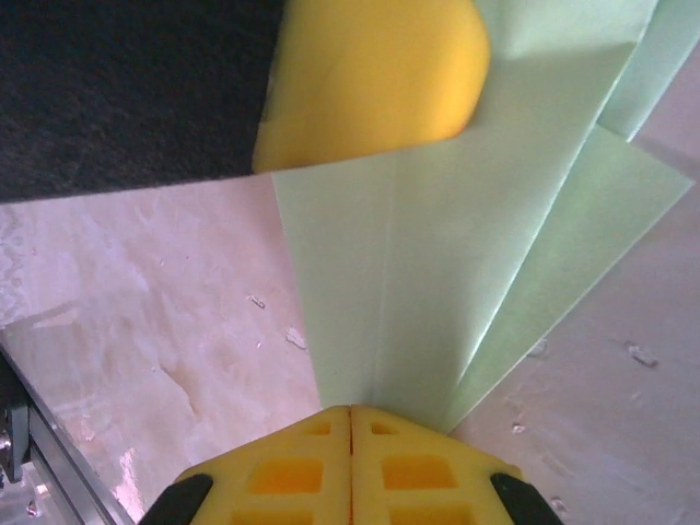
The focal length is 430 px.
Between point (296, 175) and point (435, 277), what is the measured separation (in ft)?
0.135

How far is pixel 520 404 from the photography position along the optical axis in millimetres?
72

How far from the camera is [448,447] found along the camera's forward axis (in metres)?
0.071

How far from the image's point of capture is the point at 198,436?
0.464ft

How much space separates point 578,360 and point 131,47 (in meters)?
0.071

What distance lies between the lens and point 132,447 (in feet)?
0.581

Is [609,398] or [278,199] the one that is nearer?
[609,398]

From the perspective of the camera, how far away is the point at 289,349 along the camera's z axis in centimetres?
10.8

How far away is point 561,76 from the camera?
62 millimetres

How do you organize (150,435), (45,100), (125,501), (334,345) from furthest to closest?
(125,501)
(150,435)
(334,345)
(45,100)

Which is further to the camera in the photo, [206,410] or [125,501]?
[125,501]

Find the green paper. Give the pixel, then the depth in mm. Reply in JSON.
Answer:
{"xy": [438, 275], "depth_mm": 78}

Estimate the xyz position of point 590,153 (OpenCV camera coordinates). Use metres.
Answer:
(0.035, -0.016, 0.061)

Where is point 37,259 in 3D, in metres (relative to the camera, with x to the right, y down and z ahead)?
(-0.173, -0.004, 0.236)

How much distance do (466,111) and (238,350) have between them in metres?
0.088

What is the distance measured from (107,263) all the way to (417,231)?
14.7 centimetres

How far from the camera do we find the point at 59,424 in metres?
0.240

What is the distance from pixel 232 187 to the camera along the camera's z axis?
11.7 centimetres
